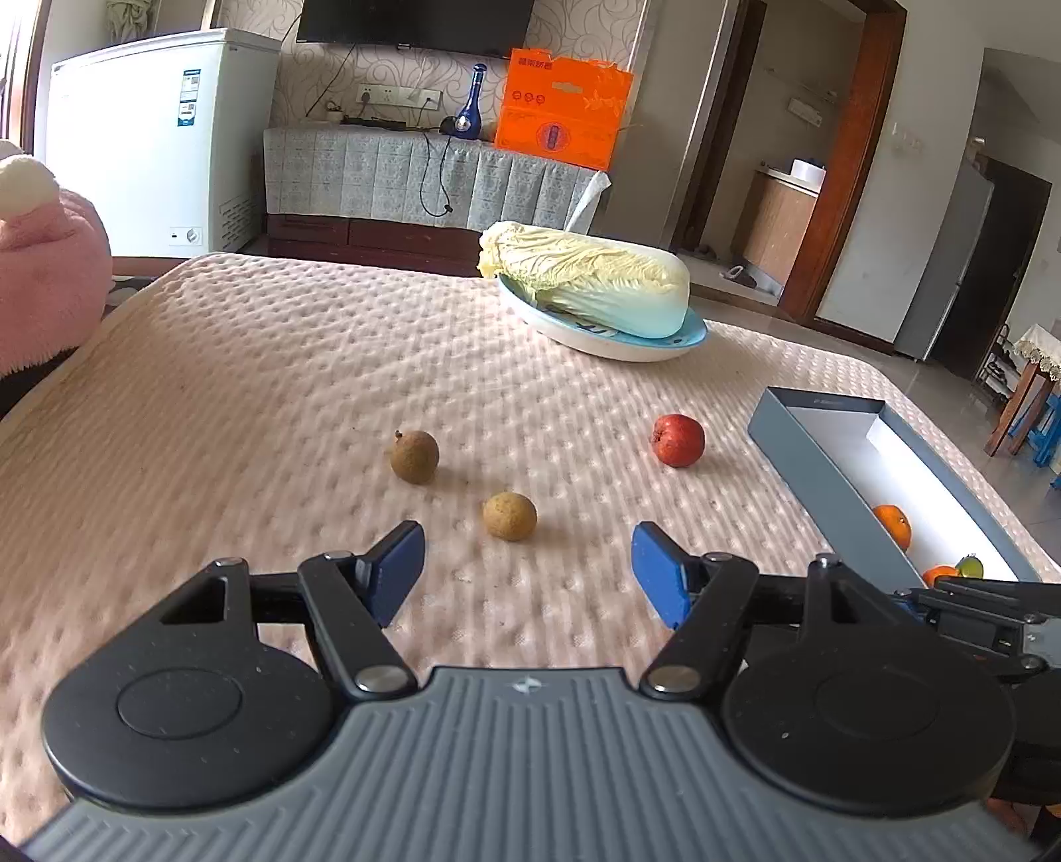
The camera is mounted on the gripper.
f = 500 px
Question: What's the range from the camera to the Chinese cabbage?
Options: 209 mm | 416 mm
Answer: 416 mm

Question: ok so the yellowish-brown round fruit near (509,516) and the red fruit near (677,439), which one is further away from the camera in this shot
Options: the yellowish-brown round fruit | the red fruit
Answer: the red fruit

Question: I'm wondering how far the yellowish-brown round fruit near (509,516) is from the blue plate near (597,342).
Options: 199 mm | 139 mm
Answer: 199 mm

Question: How wide does the red fruit near (677,439) measure?
Options: 62 mm | 20 mm | 35 mm
Answer: 35 mm

Question: Compute the depth of the blue plate in camera coordinates.
Options: 36 mm | 174 mm | 79 mm | 383 mm
Answer: 383 mm

